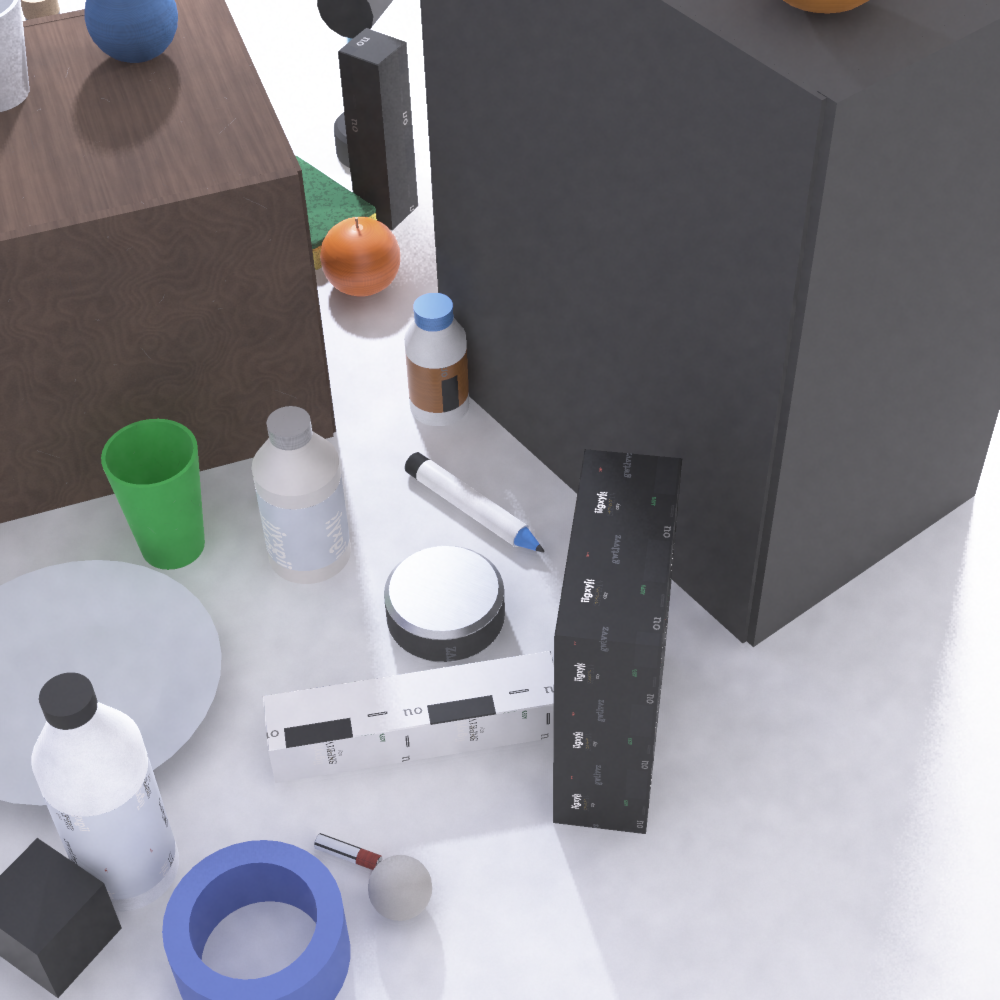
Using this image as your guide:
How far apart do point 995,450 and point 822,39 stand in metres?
0.514

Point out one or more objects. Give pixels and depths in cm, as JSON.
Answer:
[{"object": "box", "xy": [410, 716], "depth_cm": 108.6}, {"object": "plate", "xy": [107, 641], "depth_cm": 117.8}]

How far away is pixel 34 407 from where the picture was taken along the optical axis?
1.193m

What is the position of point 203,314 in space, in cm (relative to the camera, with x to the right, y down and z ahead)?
(-21.2, -13.3, 118.5)

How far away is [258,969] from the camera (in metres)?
1.011

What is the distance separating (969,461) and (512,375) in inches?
13.59

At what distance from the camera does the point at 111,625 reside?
1.187 metres

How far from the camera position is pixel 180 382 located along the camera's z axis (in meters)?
1.223

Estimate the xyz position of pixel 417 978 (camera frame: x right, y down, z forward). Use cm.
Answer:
(-5.0, 29.1, 100.5)

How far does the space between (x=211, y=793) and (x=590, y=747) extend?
0.874 feet

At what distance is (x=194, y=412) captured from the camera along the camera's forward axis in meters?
1.248

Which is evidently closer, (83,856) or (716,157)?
(716,157)

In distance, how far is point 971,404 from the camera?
3.792 feet

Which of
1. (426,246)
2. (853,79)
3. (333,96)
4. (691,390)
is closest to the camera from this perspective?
(853,79)

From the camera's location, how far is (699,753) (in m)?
1.109

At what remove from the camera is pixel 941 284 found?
102.0cm

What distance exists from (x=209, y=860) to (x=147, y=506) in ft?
0.900

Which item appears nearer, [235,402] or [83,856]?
[83,856]
